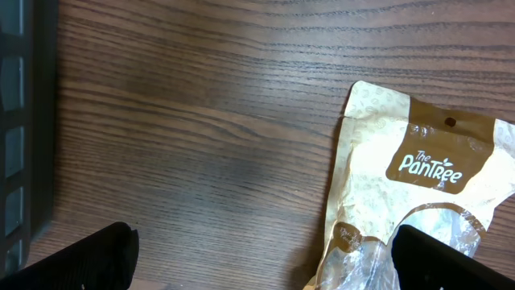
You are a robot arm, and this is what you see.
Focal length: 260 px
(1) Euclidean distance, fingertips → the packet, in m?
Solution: around 0.161 meters
